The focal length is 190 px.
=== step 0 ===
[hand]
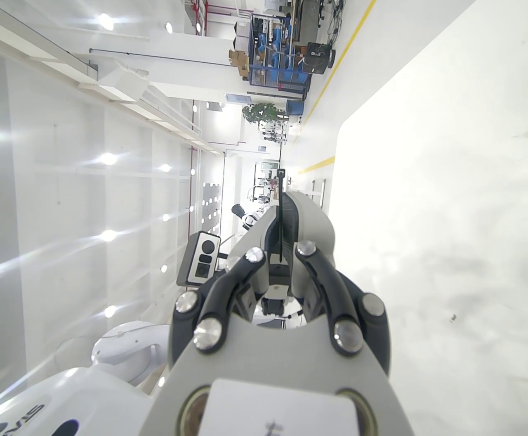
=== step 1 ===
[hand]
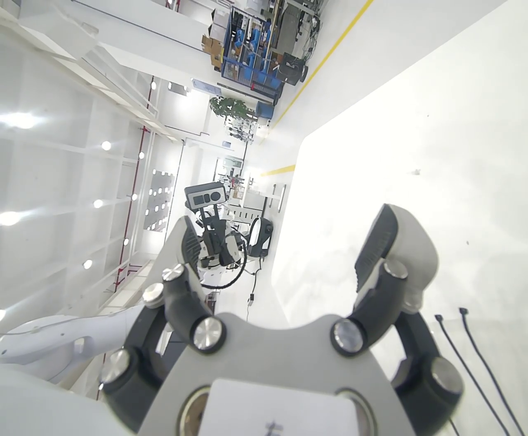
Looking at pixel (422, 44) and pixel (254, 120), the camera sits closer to pixel (422, 44).
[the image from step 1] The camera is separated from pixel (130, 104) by 4.9 metres.
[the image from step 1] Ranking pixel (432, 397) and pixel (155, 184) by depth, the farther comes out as pixel (155, 184).
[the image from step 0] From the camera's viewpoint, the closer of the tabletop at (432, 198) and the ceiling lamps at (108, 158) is the tabletop.
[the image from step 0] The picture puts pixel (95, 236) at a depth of 3.9 metres.
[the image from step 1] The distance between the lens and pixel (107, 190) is 5.1 metres.
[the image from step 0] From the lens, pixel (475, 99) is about 0.2 metres away.
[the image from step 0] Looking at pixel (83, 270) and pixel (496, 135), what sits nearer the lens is pixel (496, 135).
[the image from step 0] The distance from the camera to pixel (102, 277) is 4.0 metres.
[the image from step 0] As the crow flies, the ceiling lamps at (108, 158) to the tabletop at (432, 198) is 5.8 metres.
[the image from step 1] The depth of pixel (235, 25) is 3.9 metres.
